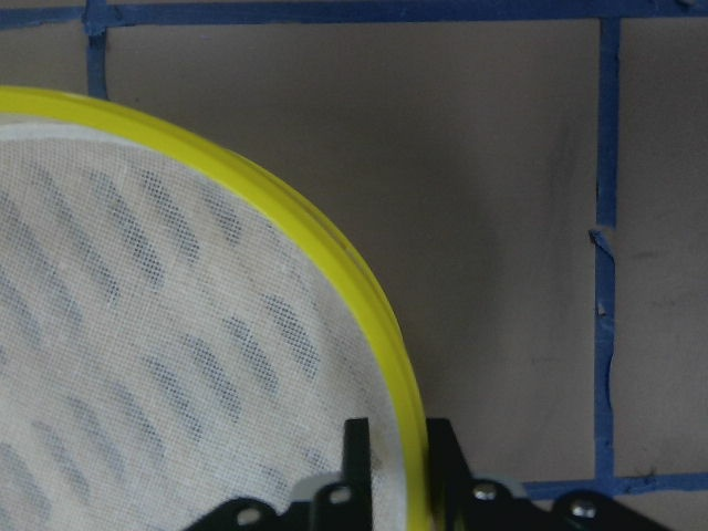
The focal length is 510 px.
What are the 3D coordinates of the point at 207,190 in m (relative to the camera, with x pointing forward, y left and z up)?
(0.165, 0.048, 0.024)

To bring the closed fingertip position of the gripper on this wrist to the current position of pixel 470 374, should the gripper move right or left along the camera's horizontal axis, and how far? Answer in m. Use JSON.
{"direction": "right", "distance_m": 0.045}

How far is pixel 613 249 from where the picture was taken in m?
0.252

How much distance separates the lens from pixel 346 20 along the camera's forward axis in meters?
0.238

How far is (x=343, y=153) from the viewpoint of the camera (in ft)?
0.798

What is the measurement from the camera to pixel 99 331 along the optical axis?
7.24 inches

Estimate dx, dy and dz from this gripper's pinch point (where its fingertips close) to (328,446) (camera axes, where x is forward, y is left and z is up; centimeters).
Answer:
(1.4, 2.1, -0.3)

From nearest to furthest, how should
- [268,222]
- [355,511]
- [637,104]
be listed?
[355,511] → [268,222] → [637,104]

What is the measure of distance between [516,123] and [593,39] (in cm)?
5.3

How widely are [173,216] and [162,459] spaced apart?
0.087m

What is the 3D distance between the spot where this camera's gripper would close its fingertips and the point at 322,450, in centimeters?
2.8

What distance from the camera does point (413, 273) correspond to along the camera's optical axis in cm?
25.0

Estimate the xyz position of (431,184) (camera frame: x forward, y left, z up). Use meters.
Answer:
(0.246, -0.036, 0.039)

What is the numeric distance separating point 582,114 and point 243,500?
0.225 m

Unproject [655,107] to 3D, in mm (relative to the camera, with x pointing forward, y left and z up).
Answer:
(246, -143, 76)

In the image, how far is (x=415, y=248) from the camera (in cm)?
24.9

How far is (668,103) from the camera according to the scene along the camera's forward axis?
24.6 centimetres

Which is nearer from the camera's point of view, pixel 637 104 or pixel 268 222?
pixel 268 222

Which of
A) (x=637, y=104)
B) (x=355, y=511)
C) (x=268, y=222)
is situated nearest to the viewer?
(x=355, y=511)

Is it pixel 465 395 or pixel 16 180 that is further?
pixel 465 395

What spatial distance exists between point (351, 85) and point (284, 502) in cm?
17.9

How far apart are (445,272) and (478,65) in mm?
99

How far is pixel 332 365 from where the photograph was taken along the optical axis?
170 millimetres

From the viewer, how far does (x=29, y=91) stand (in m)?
0.136

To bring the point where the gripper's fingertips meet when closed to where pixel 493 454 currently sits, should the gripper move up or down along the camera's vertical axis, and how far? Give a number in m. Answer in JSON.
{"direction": "down", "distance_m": 0.037}

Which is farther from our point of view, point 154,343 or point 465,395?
point 465,395

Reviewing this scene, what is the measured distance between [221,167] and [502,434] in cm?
19.9
